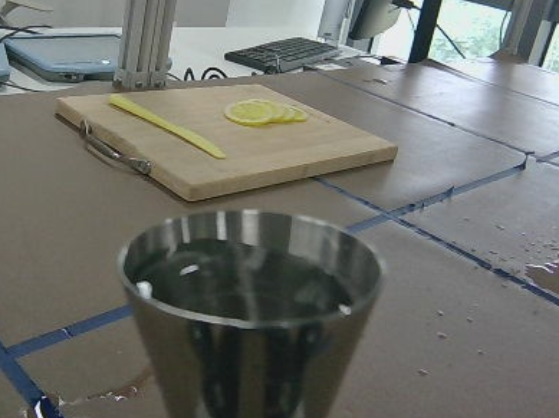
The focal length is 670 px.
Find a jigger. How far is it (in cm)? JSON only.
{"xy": [247, 332], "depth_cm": 16.3}
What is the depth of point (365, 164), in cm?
75.6
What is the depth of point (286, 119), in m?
0.794
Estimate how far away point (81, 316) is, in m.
0.414
